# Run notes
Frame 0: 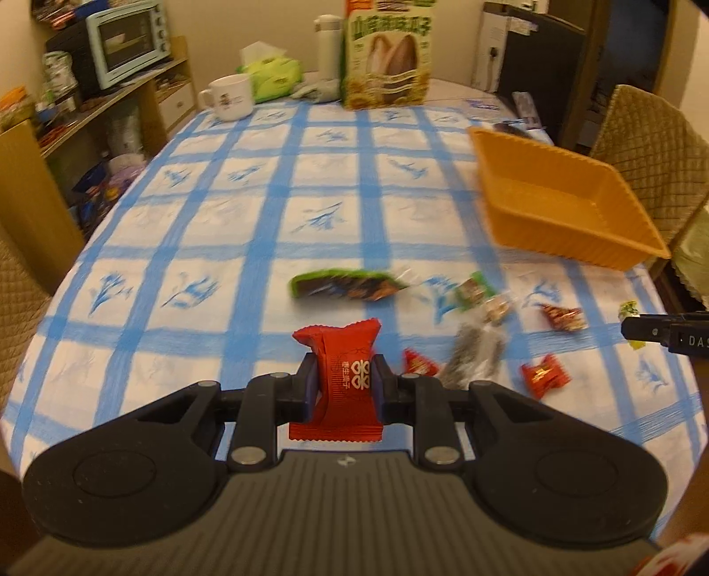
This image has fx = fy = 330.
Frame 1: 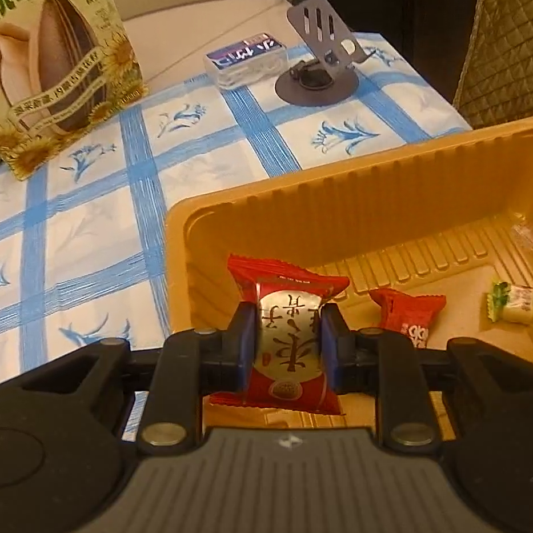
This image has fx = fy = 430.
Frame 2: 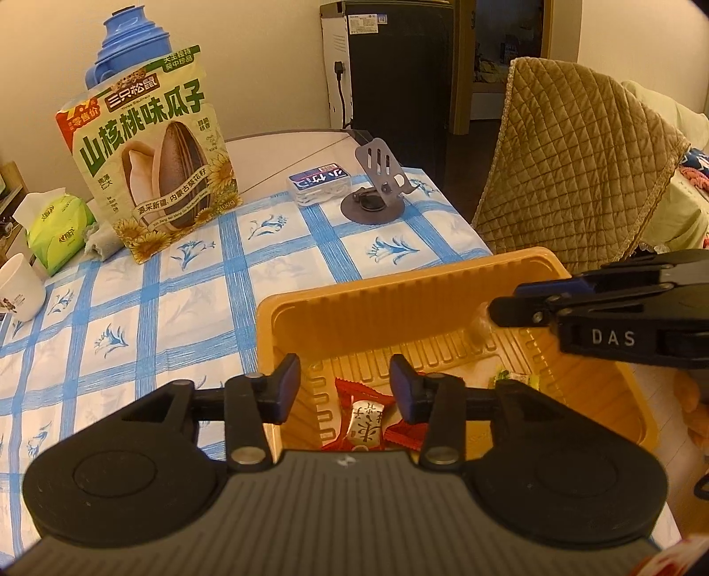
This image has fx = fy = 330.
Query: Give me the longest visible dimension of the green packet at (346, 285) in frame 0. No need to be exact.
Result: Approx. 102 mm
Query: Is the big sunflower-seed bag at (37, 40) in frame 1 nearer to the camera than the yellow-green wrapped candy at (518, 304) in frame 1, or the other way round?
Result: The yellow-green wrapped candy
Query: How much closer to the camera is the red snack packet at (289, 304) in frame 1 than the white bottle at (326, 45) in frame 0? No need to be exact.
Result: 516 mm
